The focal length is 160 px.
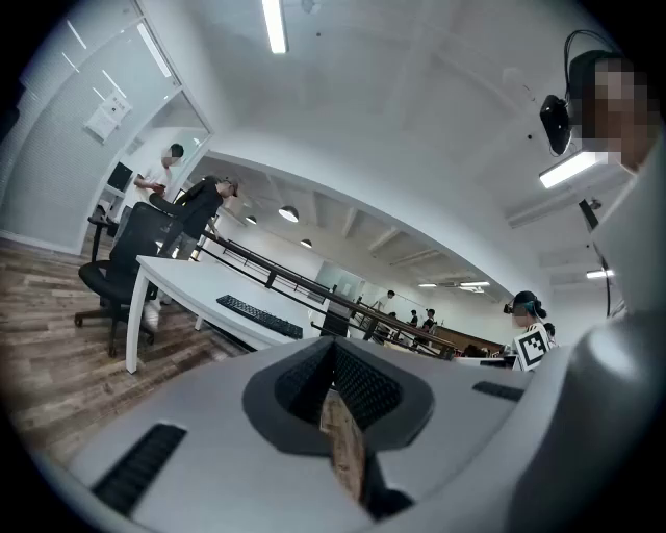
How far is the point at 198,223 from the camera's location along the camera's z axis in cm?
140.2

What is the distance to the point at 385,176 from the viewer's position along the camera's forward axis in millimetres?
1745

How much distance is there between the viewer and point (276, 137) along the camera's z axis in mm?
1832

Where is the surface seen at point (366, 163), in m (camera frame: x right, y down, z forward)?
(0.446, -1.265, 1.758)

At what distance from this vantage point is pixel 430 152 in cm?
166.6

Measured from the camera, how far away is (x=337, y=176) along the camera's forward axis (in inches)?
69.73

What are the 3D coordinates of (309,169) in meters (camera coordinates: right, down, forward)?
(-0.271, -1.193, 1.784)

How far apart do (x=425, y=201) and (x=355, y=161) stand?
3.293ft

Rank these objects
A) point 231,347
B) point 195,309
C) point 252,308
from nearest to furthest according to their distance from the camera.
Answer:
point 195,309 < point 252,308 < point 231,347

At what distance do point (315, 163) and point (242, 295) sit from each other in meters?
1.744

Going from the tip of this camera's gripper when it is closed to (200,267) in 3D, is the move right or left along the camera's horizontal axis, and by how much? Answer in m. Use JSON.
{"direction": "left", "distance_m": 0.975}

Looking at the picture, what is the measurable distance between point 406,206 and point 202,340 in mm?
2643

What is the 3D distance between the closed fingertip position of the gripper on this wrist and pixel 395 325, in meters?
1.871

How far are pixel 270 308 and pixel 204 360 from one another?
82.5 cm

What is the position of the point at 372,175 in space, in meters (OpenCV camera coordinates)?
(0.500, -1.097, 1.755)

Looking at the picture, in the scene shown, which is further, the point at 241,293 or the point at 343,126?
the point at 343,126

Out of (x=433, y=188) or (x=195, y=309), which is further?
(x=433, y=188)

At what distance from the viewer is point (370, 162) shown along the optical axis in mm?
1755

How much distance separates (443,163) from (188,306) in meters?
2.896

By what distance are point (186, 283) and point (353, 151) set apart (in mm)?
2176

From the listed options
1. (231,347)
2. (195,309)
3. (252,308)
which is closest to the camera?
(195,309)

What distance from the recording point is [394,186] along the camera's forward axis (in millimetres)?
1739

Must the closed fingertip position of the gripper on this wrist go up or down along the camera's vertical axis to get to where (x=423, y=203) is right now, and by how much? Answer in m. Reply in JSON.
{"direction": "up", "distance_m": 0.808}

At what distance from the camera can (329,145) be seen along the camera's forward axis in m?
1.790

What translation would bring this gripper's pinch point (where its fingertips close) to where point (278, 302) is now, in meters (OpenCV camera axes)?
(-0.440, 0.258, 1.120)

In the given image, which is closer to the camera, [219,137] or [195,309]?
[195,309]

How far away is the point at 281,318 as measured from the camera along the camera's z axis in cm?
89.4
